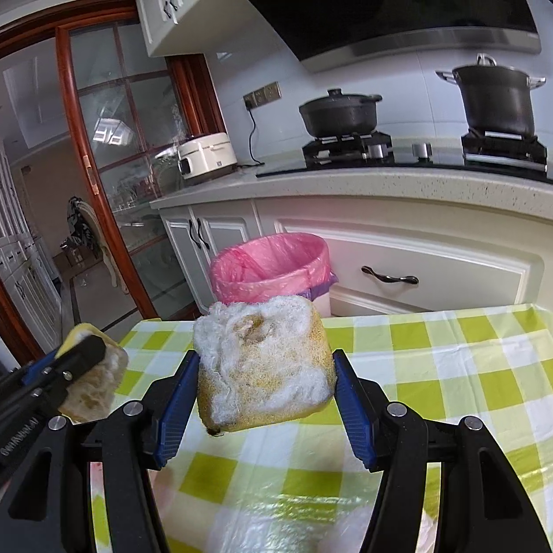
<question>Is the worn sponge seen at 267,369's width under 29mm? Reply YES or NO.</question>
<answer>NO</answer>
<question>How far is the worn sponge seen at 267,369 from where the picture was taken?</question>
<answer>106mm</answer>
